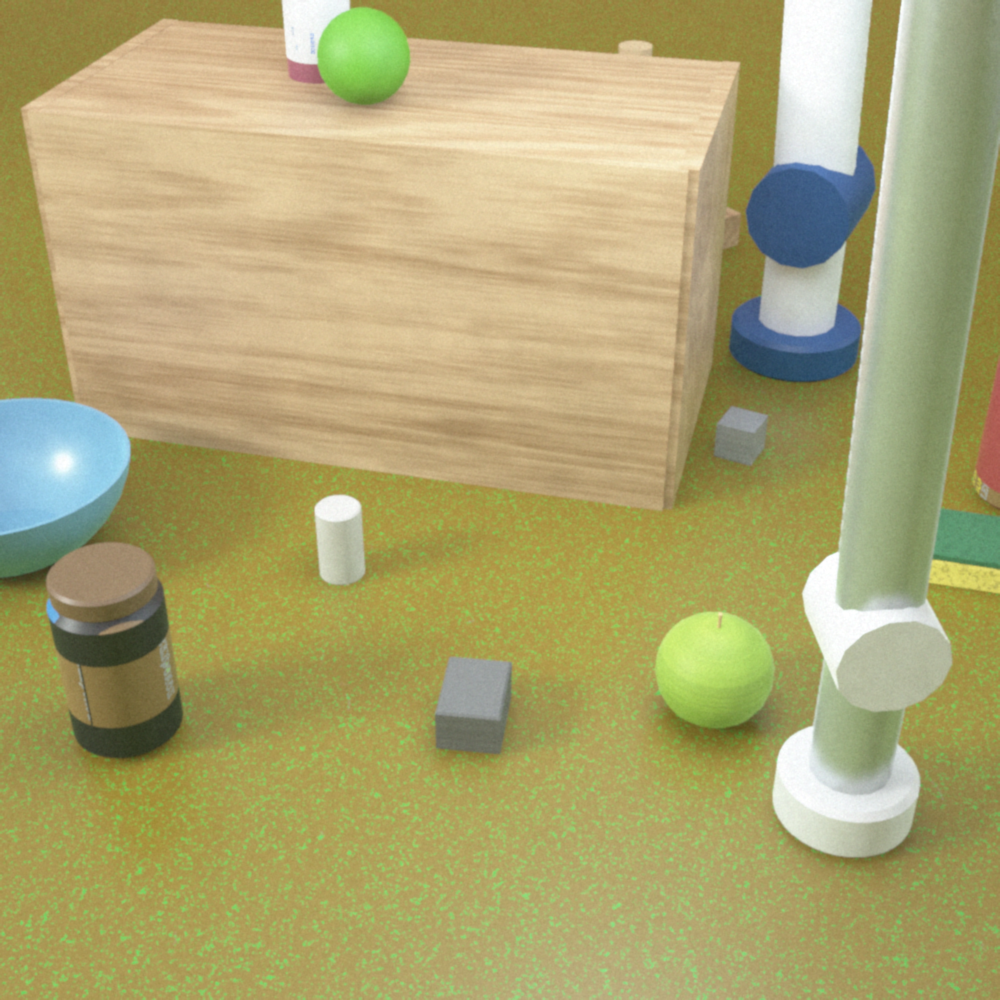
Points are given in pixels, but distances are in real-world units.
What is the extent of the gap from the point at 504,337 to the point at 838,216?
31.6cm

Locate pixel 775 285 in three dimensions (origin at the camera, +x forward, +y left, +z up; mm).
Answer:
(1245, -236, 184)

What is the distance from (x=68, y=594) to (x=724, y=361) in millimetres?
675

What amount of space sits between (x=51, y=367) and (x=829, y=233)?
0.68 m

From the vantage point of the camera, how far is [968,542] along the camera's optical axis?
1015 millimetres

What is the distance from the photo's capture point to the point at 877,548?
71.1 cm

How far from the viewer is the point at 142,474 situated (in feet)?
3.73

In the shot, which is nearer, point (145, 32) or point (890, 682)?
point (890, 682)

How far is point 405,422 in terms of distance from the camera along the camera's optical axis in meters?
1.11

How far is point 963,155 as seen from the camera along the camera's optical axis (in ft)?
1.96

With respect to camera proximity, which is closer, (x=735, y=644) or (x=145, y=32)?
(x=735, y=644)

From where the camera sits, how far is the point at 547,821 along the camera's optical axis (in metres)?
0.83

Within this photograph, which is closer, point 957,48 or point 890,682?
point 957,48

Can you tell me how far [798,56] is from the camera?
3.727ft

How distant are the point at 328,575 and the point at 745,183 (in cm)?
85.0

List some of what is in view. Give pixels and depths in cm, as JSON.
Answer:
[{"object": "ball", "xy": [363, 56], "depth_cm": 101.0}]

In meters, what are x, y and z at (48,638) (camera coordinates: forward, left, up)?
(0.968, 0.301, -0.092)

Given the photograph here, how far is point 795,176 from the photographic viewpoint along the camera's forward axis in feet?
3.84
